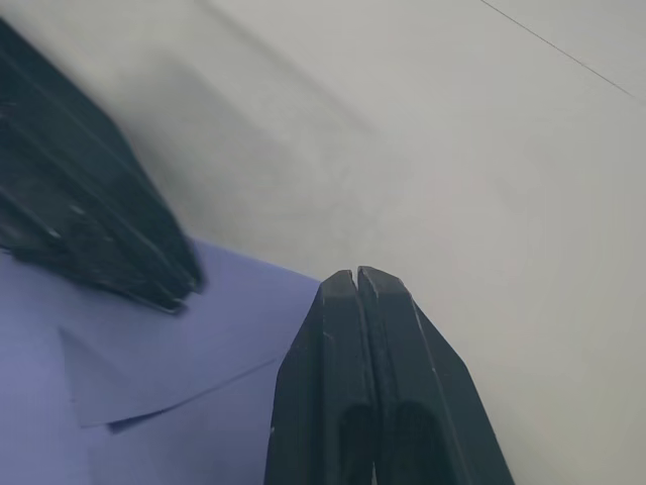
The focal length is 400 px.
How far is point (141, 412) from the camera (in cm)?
8.6
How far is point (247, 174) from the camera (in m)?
0.128
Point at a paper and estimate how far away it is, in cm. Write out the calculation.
Pixel: (137, 361)
Opposite edges: (67, 368), (312, 278)
Size in pixels = sqrt((312 - 67)^2 + (368 - 278)^2) = 261 px
Actual size ≈ 6.1 cm
Depth = focal length * actual size / size in pixels = 400 * 6.1 / 261 = 9.3 cm
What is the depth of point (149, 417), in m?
0.085
